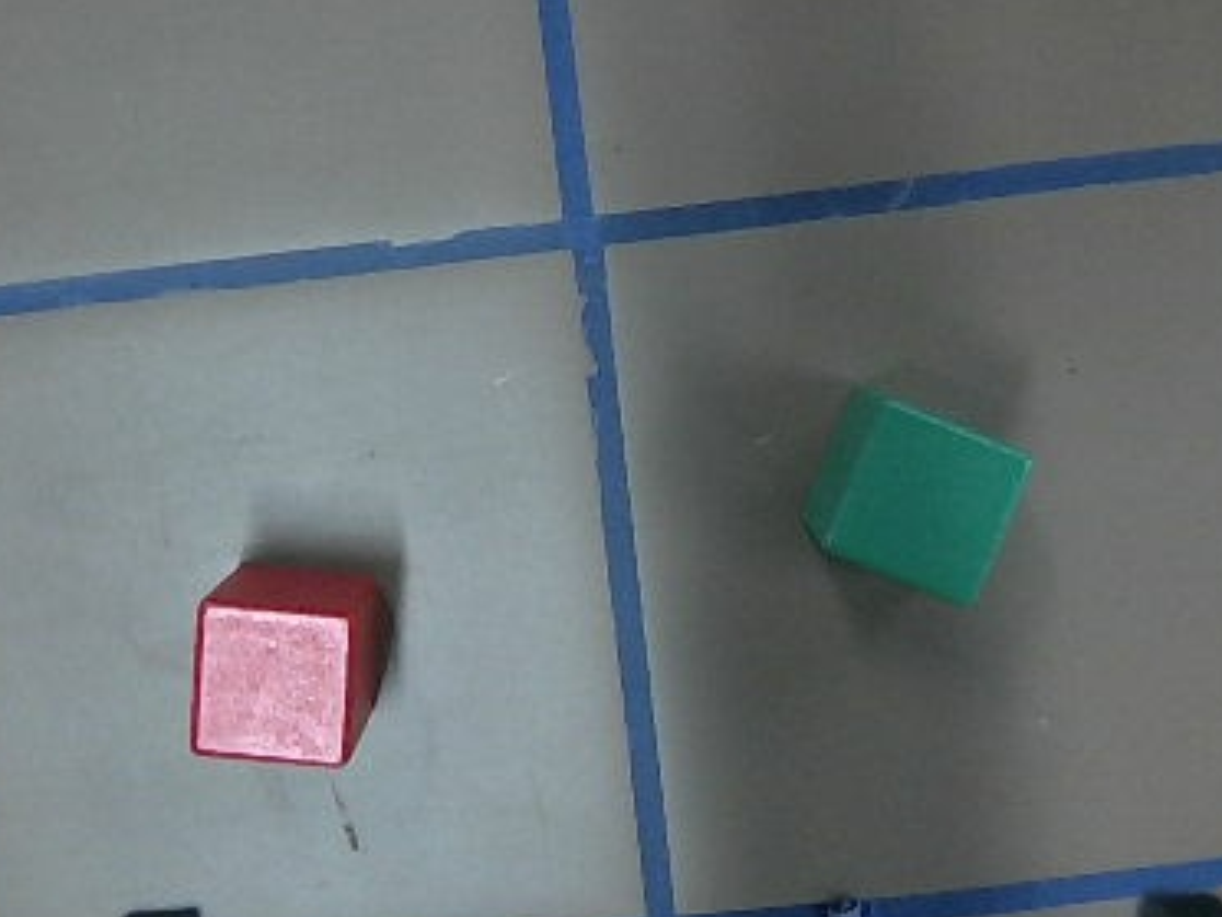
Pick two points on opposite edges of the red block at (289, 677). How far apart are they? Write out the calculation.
Physical size ≈ 6.2 cm
Edge pixels: (282, 762), (298, 569)
Apparent size = √((298 - 282)² + (762 - 569)²) = 194 px
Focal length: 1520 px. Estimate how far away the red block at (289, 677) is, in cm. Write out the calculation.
Distance = focal length · physical size / apparent size = 1520 · 6.2 / 194 = 48.6 cm
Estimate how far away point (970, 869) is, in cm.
51.3
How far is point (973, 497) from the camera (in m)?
0.447
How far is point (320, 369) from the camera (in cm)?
50.0
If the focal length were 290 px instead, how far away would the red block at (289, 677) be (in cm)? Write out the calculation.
Distance = focal length · physical size / apparent size = 290 · 6.2 / 194 = 9.3 cm
